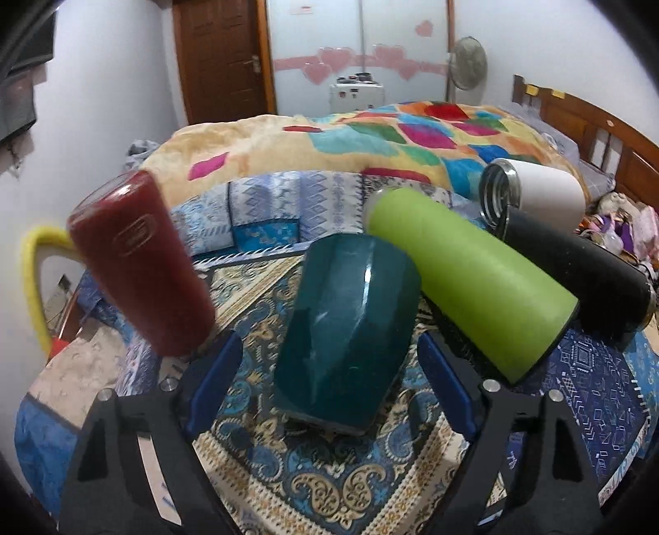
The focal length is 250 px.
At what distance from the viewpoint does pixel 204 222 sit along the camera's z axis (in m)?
0.376

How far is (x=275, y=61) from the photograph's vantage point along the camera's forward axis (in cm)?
138.7

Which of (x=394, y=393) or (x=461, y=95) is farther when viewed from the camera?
(x=461, y=95)

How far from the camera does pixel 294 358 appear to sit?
99mm

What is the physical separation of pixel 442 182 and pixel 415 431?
489 mm

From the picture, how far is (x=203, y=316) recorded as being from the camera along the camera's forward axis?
14.2 centimetres

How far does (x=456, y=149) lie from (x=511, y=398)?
27.24 inches

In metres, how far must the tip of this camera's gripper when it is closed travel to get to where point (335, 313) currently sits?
0.032

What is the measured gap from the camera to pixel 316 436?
0.377 ft

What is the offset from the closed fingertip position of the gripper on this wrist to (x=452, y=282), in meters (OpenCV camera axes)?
(0.072, -0.024, 0.008)

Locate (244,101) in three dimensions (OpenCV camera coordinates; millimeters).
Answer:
(-835, -1578, 1974)

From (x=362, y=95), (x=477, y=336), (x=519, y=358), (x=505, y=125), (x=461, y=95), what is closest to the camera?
(x=519, y=358)

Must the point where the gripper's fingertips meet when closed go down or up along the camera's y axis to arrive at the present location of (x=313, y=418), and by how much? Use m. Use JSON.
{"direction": "down", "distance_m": 0.025}

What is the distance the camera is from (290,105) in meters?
1.645

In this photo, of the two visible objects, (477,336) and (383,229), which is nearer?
(477,336)

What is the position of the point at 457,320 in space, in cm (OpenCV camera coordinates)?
(7.9, 3.4, 14.1)

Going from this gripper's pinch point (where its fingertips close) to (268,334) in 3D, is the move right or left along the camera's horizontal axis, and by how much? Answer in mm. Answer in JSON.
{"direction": "left", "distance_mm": 44}

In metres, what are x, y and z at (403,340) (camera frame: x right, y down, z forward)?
(0.033, 0.034, 0.109)

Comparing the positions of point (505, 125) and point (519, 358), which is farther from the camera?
point (505, 125)

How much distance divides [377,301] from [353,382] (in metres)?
0.035

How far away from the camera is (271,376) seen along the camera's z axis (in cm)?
14.6

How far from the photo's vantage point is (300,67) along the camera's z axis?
1451 millimetres

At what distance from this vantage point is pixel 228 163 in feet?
1.363

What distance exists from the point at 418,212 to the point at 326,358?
12.4 centimetres

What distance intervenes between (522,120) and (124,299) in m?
1.402

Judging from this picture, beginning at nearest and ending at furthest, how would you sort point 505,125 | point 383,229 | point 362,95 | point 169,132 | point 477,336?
point 477,336 < point 383,229 < point 505,125 < point 362,95 < point 169,132

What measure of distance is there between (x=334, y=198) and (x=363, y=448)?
36.2 cm
